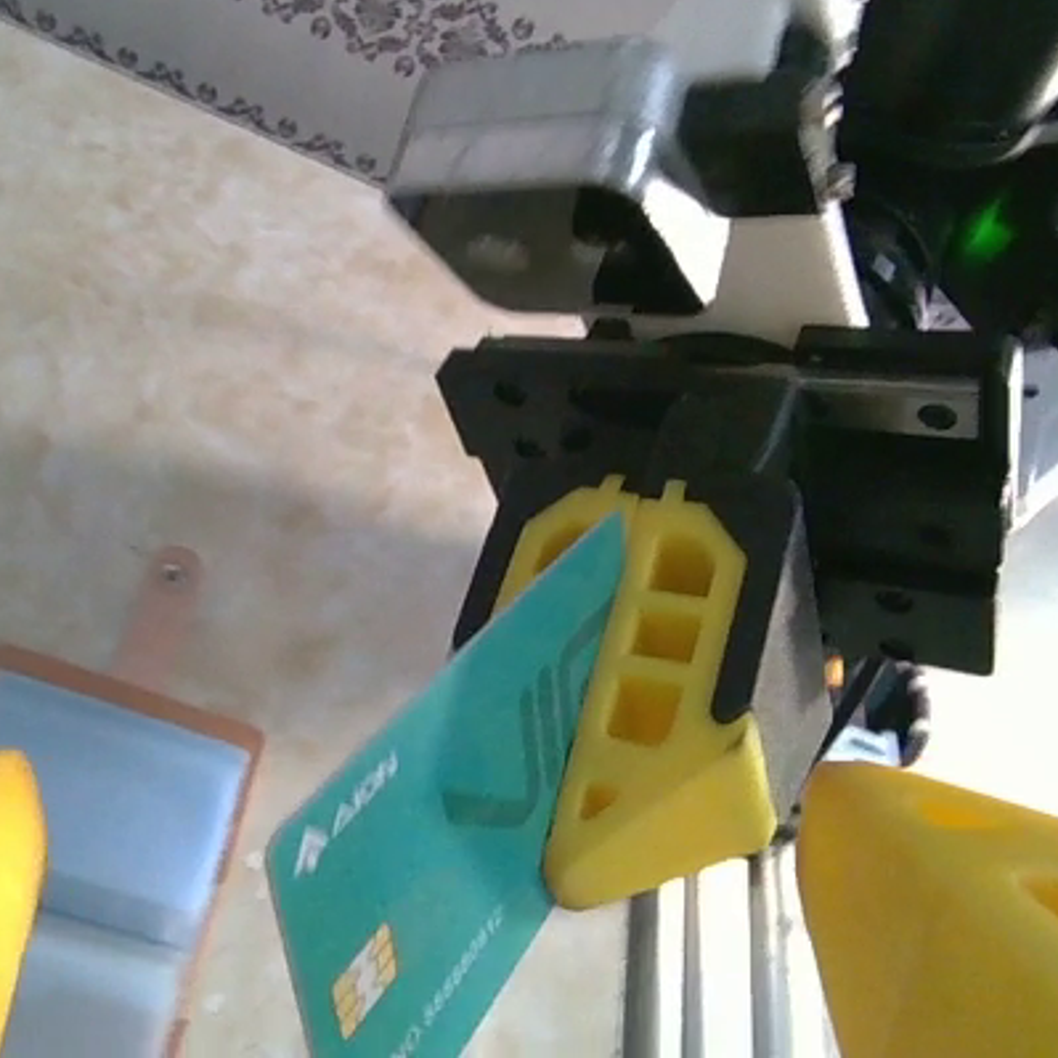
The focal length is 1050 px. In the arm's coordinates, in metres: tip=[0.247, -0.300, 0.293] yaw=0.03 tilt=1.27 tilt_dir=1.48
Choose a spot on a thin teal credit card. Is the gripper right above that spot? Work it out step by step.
Thin teal credit card: at (409, 886)
Going straight down, the gripper lands at: (334, 911)
Error right in the image ≈ 0.012 m
Error up in the image ≈ 0.009 m
Image right, in the arm's axes = (cos(yaw), sin(yaw)) = (cos(0.03), sin(0.03)) = (1.000, 0.030)
Image up, in the arm's axes = (-sin(yaw), cos(yaw)) = (-0.030, 1.000)
Move = error right × image right + error up × image up = 0.012 × (1.000, 0.030) + 0.009 × (-0.030, 1.000) = (0.012, 0.009) m
New position = tip + move = (0.247, -0.300) + (0.012, 0.009) = (0.259, -0.291) m
Length of the move = √(0.012² + 0.009²) = 0.015 m
Lined up (within 0.02 m)? 0.015 < 0.02, so yes
